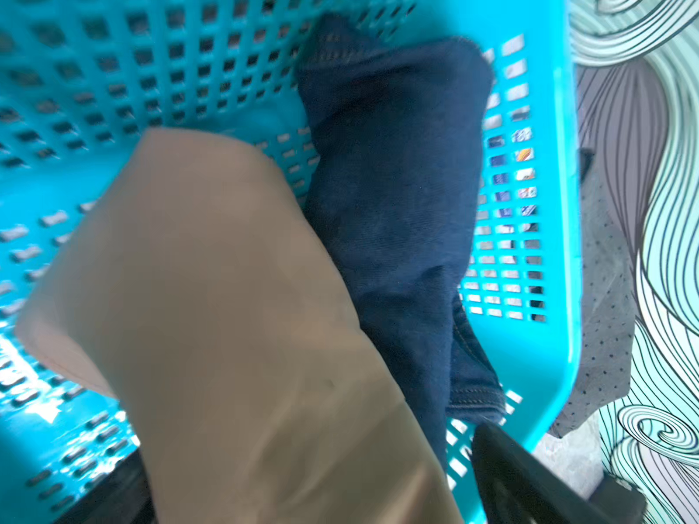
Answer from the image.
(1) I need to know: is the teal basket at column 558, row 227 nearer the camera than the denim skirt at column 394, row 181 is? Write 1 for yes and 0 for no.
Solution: 0
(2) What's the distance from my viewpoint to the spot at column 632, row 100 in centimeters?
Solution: approximately 36.7cm
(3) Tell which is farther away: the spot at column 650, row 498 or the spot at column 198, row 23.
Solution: the spot at column 650, row 498
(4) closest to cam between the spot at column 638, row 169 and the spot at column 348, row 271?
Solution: the spot at column 348, row 271
